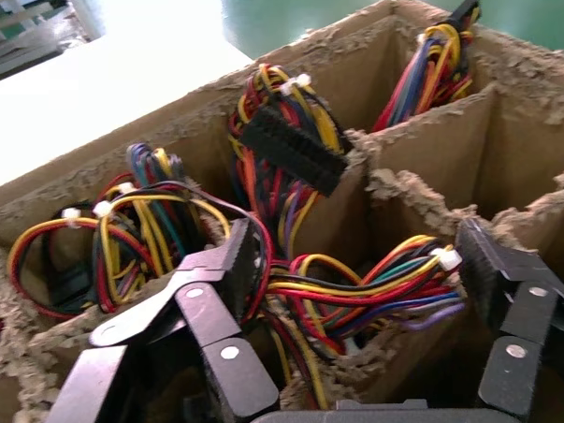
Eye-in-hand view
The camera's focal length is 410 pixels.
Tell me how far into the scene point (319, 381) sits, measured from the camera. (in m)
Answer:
0.140 m.
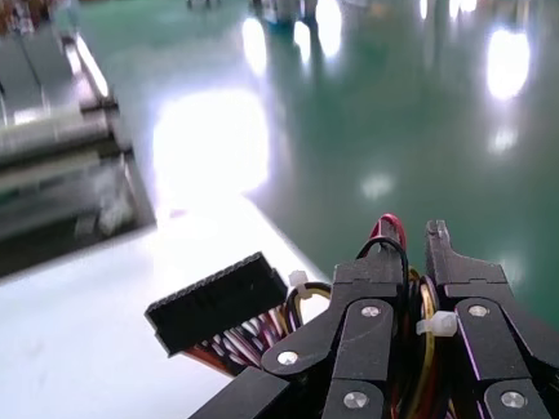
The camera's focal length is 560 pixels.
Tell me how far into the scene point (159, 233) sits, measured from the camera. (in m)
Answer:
1.154 m.
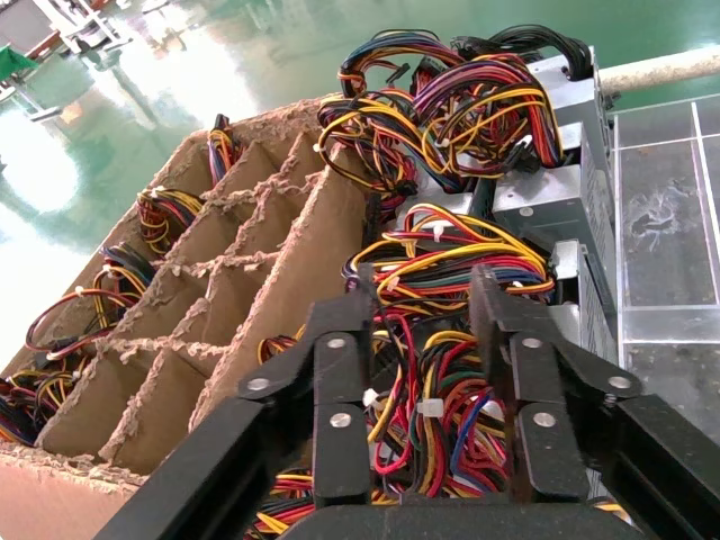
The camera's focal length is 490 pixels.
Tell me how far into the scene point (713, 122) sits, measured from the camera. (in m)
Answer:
0.472 m.
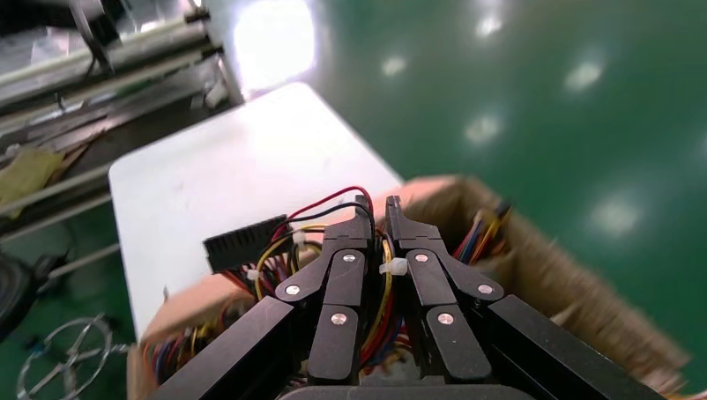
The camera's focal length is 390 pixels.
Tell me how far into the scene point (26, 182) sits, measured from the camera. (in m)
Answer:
1.386 m.
